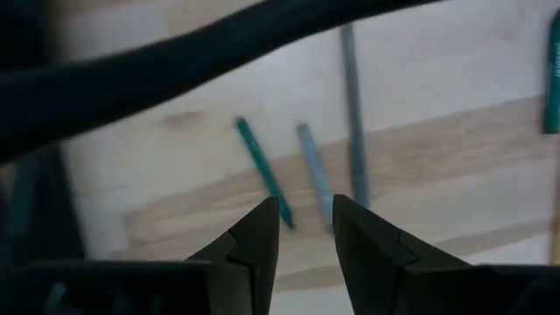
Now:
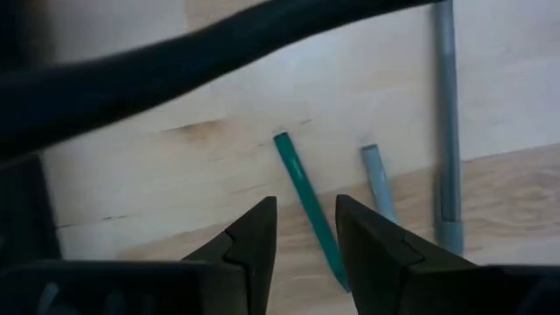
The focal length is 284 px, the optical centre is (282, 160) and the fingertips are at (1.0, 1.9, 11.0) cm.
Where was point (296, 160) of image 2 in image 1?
[252, 138]
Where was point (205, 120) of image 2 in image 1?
[186, 112]
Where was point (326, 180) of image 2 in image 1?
[273, 151]
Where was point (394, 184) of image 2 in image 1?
[320, 151]
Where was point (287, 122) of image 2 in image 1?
[246, 111]
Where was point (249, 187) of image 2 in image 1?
[220, 159]
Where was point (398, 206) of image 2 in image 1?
[324, 167]
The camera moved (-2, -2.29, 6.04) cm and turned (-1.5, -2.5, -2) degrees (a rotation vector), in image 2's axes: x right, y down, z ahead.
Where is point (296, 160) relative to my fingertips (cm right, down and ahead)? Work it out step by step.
In image 1: (252, 138)
Lens distortion: small
Corrected for the turn = (252, 138) rotated by (1.5, 2.5, 2) degrees = (265, 130)
Shift in x = 265 − 296 = -31 px
Pixels from centre = 265 − 282 = -17 px
Depth = (focal length × move right − pixels from centre × move ahead) ÷ shift = (284 × (-2) − (-17) × 6.04) ÷ (-31) = (-568 − (-102.68)) ÷ (-31) = -465.32 ÷ (-31) = 15.0 cm
Right of the camera = (x − centre x) × depth ÷ focal length = (296 − 282) × 15.0 ÷ 284 = 0.7 cm
Down from the camera = (y − centre y) × depth ÷ focal length = (160 − 160) × 15.0 ÷ 284 = 0.0 cm
Offset = (right, down, depth) − fingertips = (0.7, 0.0, 15.0) − (1.0, 1.9, 11.0) = (-0.3, -1.9, 4.0) cm
Would closing now pinch that exact spot? no
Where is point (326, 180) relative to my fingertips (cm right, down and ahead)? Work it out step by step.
In image 1: (273, 151)
Lens distortion: small
Corrected for the turn = (273, 151) rotated by (1.5, 2.5, 2) degrees = (286, 143)
Shift in x = 286 − 326 = -40 px
Pixels from centre = 286 − 282 = 4 px
Depth = (focal length × move right − pixels from centre × move ahead) ÷ shift = (284 × (-2) − 4 × 6.04) ÷ (-40) = (-568 − 24.16) ÷ (-40) = -592.16 ÷ (-40) = 14.8 cm
Right of the camera = (x − centre x) × depth ÷ focal length = (326 − 282) × 14.8 ÷ 284 = 2.3 cm
Down from the camera = (y − centre y) × depth ÷ focal length = (180 − 160) × 14.8 ÷ 284 = 1.0 cm
Offset = (right, down, depth) − fingertips = (2.3, 1.0, 14.8) − (1.0, 1.9, 11.0) = (1.3, -0.9, 3.8) cm
Would closing now pinch that exact spot? no
